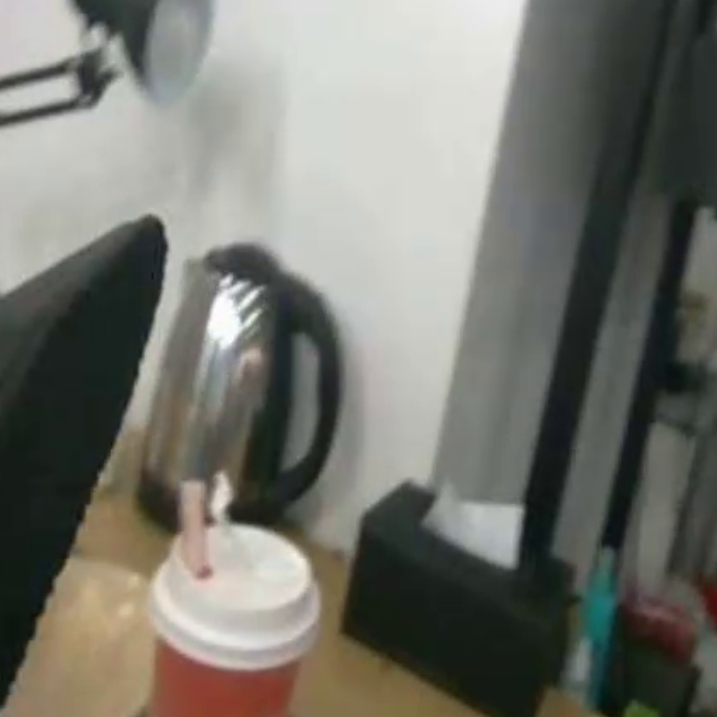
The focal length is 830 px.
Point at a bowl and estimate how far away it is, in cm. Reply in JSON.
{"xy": [77, 699], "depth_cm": 59.2}
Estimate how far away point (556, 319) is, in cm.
111.1
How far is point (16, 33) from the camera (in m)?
1.201
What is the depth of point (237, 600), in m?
0.412
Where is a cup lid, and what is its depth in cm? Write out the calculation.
Position in the image: (242, 617)
Edge pixels: (150, 597), (317, 597)
Span in pixels = 317 - 150 = 167 px
True span: about 8.4 cm
Distance = focal length * true span / span in pixels = 830 * 8.4 / 167 = 41.7 cm
